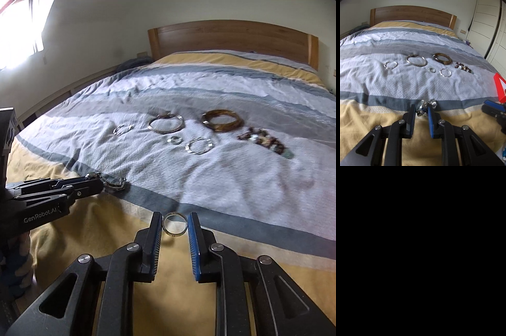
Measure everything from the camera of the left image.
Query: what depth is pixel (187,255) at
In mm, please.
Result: 122 millimetres
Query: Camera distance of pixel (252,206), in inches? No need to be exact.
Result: 6 inches
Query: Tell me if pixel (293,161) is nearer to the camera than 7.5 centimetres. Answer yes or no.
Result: No
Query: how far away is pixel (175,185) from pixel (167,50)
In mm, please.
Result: 1874 millimetres
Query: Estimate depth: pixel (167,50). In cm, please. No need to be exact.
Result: 146 centimetres
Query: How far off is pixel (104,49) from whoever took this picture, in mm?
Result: 1405 millimetres
